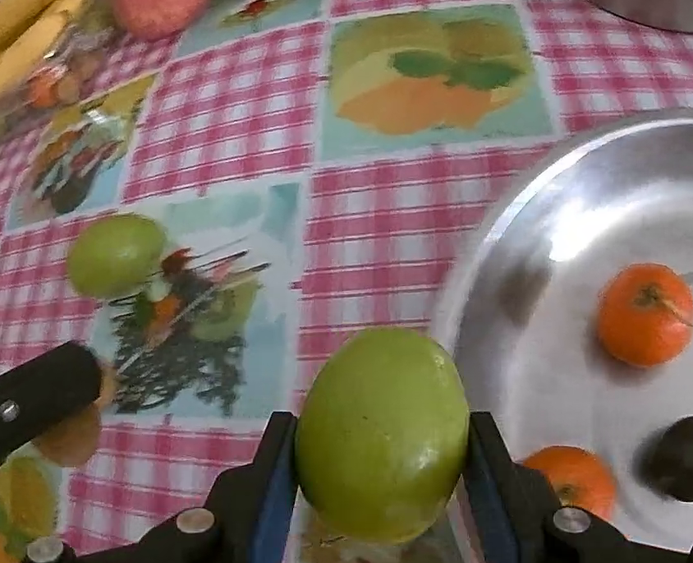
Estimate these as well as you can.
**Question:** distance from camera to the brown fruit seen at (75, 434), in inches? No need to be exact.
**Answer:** Roughly 5 in.

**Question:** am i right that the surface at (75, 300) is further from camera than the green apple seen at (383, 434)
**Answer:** Yes.

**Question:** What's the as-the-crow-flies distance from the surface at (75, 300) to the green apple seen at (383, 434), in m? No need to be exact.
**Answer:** Roughly 0.23 m.

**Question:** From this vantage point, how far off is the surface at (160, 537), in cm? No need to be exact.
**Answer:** Roughly 7 cm.

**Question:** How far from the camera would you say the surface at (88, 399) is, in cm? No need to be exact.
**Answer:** Roughly 12 cm.

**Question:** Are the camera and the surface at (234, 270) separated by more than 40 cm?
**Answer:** No.

